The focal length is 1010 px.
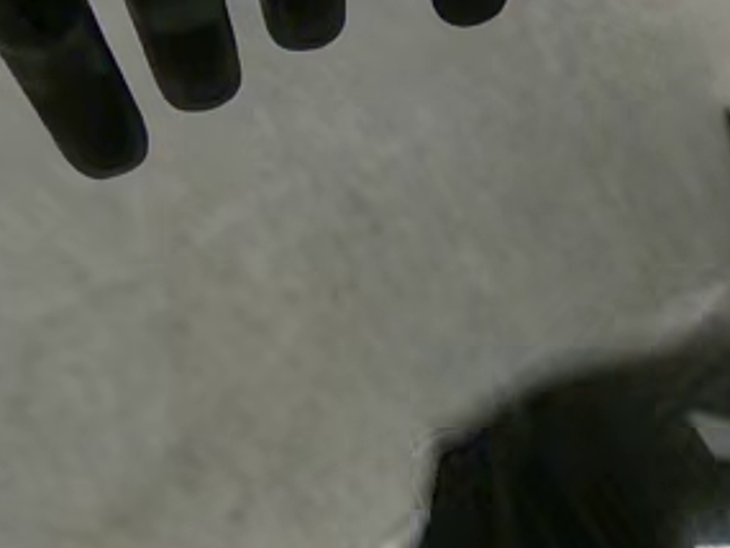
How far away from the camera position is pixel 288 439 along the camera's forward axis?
834 mm

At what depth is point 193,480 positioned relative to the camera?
2.500 ft

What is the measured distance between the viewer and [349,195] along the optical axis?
0.978 m

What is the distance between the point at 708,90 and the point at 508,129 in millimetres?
613

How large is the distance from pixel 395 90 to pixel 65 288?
45.6cm

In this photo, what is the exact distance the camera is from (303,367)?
870 millimetres

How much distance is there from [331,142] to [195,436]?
336 mm

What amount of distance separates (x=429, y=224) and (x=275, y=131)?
0.638 ft

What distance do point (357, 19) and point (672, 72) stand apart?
2.292ft

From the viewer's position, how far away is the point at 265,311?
862 millimetres

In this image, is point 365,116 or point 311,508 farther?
point 365,116

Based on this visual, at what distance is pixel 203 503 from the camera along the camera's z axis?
0.760m

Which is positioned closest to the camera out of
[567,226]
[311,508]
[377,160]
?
[311,508]

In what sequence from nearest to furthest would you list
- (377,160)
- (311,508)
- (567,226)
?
(311,508), (377,160), (567,226)

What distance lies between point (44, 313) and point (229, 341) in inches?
5.96

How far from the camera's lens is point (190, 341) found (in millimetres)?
802

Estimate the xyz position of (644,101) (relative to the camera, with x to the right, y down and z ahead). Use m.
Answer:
(0.408, -0.252, 1.466)

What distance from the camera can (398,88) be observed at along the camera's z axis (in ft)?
3.539

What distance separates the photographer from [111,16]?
84.9 cm

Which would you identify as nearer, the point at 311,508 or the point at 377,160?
the point at 311,508

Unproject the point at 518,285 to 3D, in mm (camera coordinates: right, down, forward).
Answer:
(173, 13, 1122)

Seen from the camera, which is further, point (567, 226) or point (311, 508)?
point (567, 226)

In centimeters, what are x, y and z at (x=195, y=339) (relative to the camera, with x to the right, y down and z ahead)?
(-13.0, 5.3, 80.6)
